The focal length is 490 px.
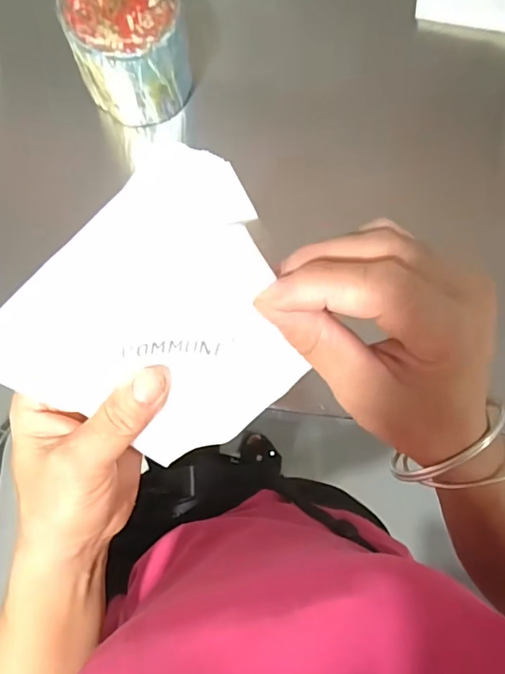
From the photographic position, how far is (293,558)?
260 mm

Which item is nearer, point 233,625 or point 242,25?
point 233,625

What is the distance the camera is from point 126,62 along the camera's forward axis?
1.279 feet

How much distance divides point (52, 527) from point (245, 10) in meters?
0.531

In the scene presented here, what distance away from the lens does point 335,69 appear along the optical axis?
21.89 inches

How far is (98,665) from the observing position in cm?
20.5

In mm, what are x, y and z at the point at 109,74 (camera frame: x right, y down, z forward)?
(-108, -195, 405)

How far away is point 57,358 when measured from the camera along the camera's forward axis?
8.28 inches

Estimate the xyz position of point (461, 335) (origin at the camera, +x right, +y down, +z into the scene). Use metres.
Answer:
(0.075, 0.001, 0.178)

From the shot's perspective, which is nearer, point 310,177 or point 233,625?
point 233,625

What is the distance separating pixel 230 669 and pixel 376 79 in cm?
55.6

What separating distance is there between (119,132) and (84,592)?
0.406 m

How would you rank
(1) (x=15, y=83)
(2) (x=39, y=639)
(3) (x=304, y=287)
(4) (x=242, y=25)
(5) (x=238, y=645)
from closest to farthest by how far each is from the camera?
(3) (x=304, y=287), (5) (x=238, y=645), (2) (x=39, y=639), (4) (x=242, y=25), (1) (x=15, y=83)

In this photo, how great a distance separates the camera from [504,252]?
0.496 m

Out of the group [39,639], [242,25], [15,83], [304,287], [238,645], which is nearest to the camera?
[304,287]

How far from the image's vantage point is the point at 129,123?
1.545 feet

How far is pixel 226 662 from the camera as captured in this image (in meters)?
0.191

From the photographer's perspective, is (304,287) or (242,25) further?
(242,25)

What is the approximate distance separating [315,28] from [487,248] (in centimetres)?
28.4

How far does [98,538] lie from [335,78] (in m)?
0.515

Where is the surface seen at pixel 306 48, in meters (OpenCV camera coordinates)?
(0.057, -0.294, 0.554)

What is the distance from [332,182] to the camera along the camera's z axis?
600mm

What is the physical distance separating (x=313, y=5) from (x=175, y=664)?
581 millimetres
